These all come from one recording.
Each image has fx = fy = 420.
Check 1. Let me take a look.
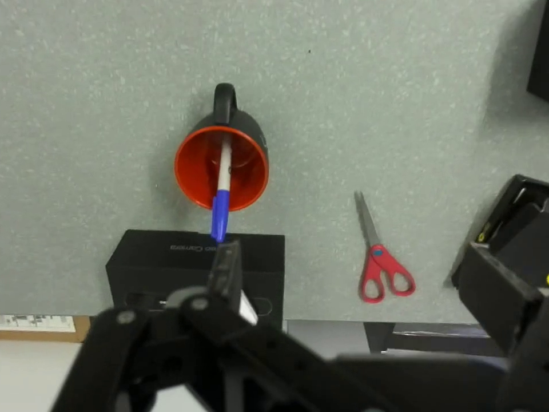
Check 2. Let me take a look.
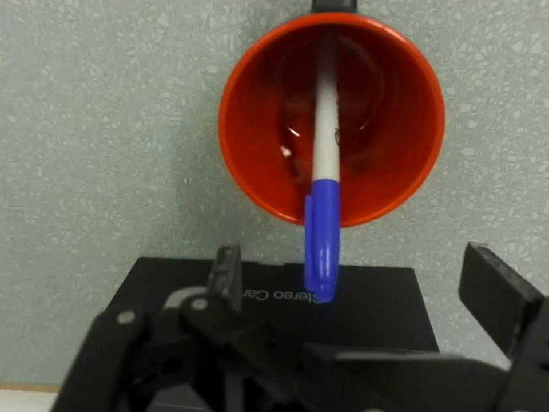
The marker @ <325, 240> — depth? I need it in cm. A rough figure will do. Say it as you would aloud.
Seventeen centimetres
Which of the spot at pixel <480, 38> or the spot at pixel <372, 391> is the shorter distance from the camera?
The spot at pixel <372, 391>
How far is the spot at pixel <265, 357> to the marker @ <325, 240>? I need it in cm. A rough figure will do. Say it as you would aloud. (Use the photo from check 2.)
Nine centimetres
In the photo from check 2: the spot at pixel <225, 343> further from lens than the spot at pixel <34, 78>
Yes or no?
No
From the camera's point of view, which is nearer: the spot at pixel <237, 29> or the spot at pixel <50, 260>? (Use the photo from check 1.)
The spot at pixel <237, 29>
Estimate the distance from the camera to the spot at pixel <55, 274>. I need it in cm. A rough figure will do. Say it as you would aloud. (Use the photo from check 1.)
Fifty-seven centimetres
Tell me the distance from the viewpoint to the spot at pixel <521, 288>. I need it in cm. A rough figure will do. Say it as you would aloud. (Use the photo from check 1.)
Thirteen centimetres
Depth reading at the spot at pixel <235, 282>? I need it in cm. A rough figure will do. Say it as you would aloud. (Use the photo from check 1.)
Fourteen centimetres
